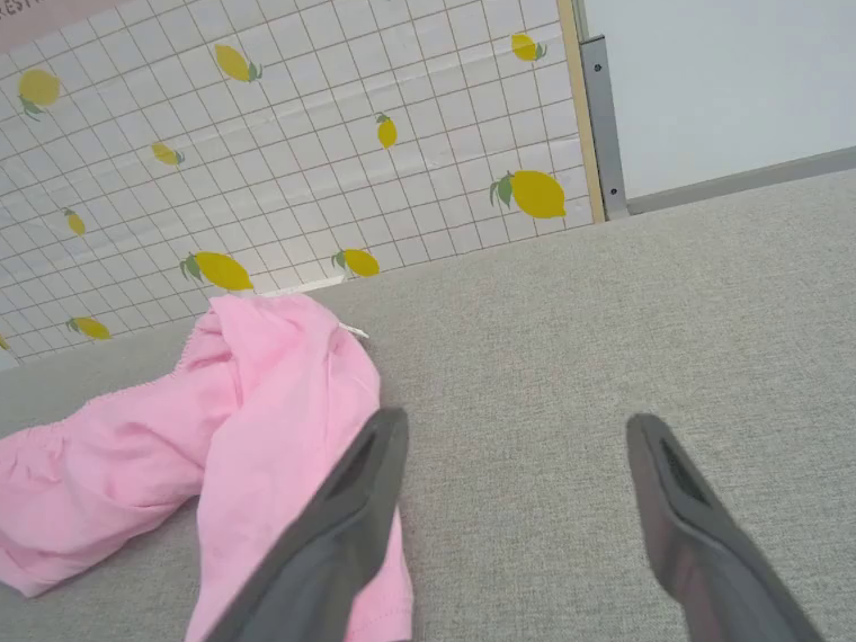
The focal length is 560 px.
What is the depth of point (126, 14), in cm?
75.0
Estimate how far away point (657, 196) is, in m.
1.06
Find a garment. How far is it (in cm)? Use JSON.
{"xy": [233, 431], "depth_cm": 24.3}
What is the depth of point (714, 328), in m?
0.28
